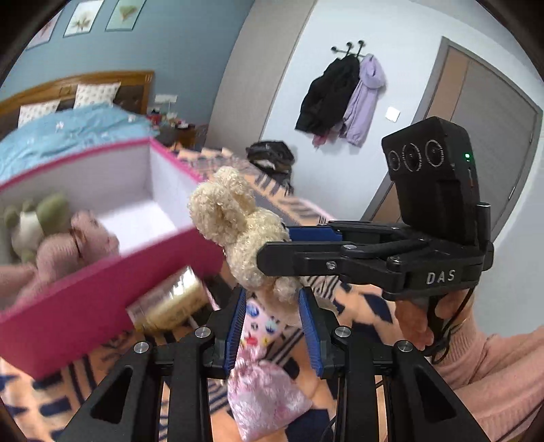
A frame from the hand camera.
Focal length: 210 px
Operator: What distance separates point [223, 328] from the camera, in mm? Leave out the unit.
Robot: 83
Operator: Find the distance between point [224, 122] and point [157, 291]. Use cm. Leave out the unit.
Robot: 235.9
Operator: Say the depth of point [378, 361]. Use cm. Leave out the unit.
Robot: 6.3
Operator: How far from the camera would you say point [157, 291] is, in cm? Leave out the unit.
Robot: 16.2
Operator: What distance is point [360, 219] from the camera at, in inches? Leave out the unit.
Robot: 58.4
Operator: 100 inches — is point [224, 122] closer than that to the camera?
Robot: Yes
